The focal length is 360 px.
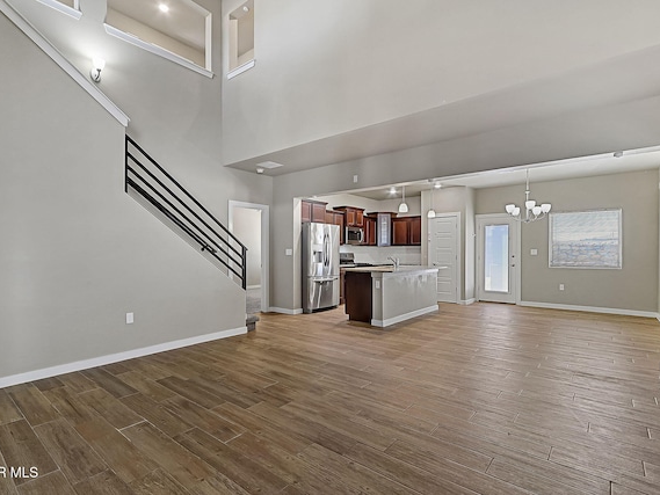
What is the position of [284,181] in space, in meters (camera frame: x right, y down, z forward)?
(-0.89, -1.29, 6.98)

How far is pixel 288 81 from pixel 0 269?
3915mm

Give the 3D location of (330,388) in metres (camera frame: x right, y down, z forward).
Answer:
(0.00, 1.25, 3.15)

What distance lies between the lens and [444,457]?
212 cm

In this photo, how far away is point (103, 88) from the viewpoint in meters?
4.73

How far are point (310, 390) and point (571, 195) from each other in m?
7.23

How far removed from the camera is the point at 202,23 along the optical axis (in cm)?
689

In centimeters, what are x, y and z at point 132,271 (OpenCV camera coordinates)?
(-227, 28, 409)

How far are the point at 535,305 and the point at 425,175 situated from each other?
193 inches

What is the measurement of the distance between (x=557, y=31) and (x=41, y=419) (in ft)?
16.8

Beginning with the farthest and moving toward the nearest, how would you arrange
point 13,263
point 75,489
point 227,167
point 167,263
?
point 227,167
point 167,263
point 13,263
point 75,489

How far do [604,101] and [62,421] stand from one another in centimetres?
557

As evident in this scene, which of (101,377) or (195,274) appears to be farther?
(195,274)

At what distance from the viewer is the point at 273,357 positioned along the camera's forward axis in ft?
13.4

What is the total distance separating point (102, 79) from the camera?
4.72 m

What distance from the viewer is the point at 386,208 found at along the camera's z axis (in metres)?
11.0

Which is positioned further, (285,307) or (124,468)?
(285,307)

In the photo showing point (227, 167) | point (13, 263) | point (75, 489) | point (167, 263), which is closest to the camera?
point (75, 489)

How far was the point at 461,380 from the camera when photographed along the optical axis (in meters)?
3.36

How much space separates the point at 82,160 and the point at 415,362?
416 cm

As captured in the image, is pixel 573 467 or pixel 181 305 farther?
pixel 181 305

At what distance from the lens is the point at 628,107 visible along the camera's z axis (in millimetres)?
3658

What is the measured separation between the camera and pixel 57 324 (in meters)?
3.55
